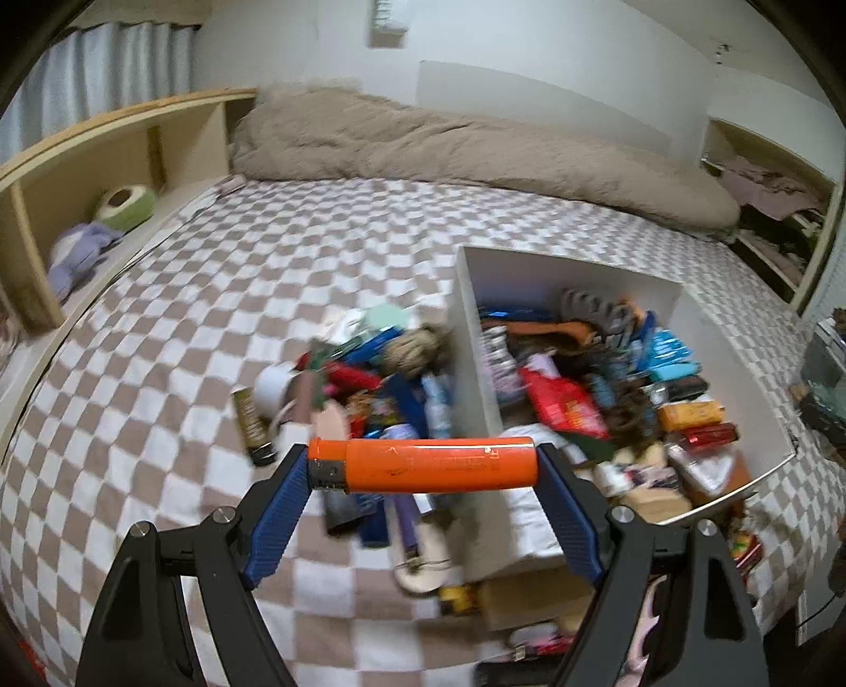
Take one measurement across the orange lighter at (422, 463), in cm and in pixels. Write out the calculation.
Actual size ≈ 1.9 cm
Opposite edges: (422, 439), (422, 493)
Size in pixels = 493 - 439 = 54 px
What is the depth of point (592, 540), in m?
0.060
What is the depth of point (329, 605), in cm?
16.2
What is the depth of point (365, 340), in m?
0.331
